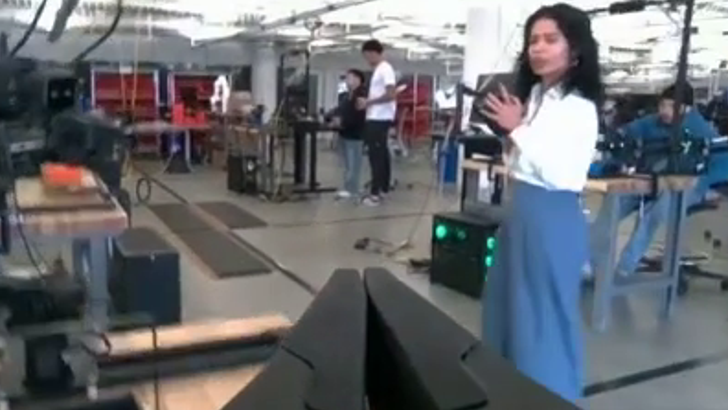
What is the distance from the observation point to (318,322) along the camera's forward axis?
81 mm

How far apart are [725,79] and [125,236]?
494.5 centimetres

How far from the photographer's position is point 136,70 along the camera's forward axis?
5.215 m

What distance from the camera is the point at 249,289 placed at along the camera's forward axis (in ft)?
13.117

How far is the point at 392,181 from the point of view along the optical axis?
19.378 feet

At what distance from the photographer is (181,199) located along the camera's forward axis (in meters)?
5.864

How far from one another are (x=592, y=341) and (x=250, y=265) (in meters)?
2.421

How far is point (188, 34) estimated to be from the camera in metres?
5.315

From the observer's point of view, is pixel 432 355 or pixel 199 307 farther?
pixel 199 307

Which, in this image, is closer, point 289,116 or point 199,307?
point 199,307

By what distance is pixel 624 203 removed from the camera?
355.2cm

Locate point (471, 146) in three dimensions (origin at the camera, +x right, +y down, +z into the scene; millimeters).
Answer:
(833, -465, 4788)

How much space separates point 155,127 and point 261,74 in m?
1.124

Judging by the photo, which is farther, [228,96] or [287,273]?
[228,96]

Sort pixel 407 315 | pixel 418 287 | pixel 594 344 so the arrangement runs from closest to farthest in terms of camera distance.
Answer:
pixel 407 315
pixel 594 344
pixel 418 287

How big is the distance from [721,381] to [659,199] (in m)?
1.138

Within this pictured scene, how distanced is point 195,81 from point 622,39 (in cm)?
361.2

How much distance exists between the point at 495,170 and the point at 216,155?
274.6cm

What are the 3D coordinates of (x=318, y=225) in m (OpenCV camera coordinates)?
(-0.452, 0.196, 5.815)

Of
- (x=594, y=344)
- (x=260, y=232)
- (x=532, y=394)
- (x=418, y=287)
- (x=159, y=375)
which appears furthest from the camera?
(x=260, y=232)

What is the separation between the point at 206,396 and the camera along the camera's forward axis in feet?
2.635

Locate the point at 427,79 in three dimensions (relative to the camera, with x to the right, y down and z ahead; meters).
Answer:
(0.587, -1.187, 5.721)

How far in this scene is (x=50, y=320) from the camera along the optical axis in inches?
30.63
